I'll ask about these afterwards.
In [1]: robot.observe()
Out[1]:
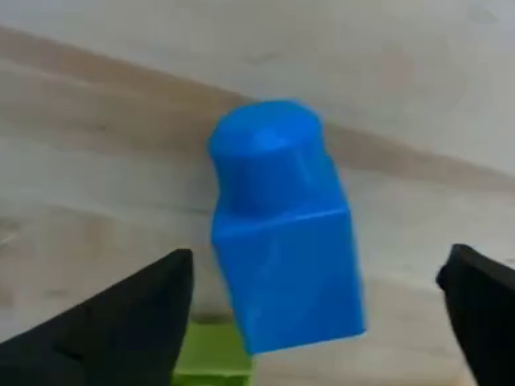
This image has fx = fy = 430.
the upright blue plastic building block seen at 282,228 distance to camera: 9 cm
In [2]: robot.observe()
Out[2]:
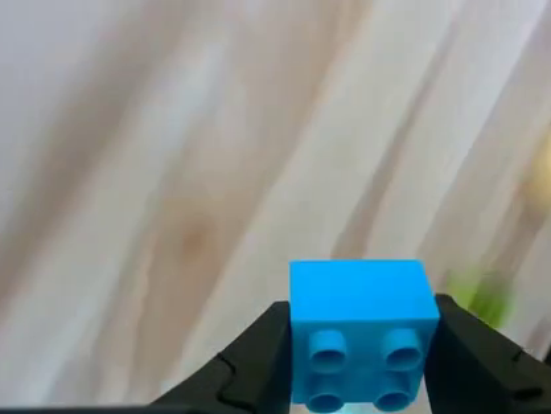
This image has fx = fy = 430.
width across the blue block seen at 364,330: 3 cm
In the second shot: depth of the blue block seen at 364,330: 9 cm
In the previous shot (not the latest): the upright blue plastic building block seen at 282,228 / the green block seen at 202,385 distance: 7 cm
